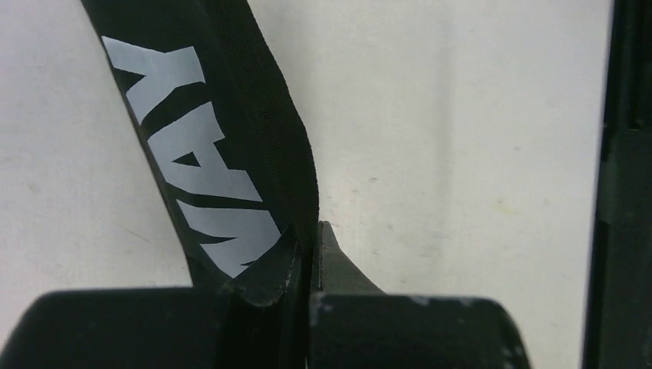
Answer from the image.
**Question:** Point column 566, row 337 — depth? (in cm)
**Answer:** 30.6

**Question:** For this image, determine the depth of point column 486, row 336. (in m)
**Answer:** 0.031

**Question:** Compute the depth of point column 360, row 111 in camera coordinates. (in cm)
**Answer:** 23.4

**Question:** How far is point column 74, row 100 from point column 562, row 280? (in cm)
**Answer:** 40.0

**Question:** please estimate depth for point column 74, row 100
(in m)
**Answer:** 0.186

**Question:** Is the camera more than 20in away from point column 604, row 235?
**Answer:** no

